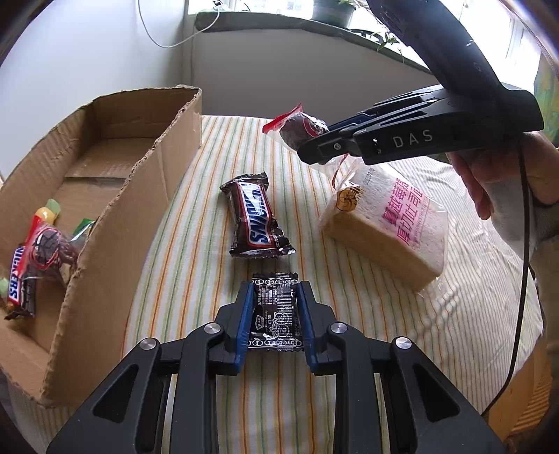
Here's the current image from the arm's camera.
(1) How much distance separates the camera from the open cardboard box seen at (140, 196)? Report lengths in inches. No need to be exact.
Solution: About 4 inches.
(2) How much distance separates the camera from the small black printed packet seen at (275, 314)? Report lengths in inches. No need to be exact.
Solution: About 4 inches.
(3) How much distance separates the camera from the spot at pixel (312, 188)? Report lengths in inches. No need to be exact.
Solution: About 7 inches.
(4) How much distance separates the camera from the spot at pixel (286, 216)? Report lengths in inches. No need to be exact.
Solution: About 6 inches.
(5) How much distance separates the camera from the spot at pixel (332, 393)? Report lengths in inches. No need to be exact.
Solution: About 4 inches.
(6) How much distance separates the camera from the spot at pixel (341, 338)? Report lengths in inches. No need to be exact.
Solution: About 3 inches.
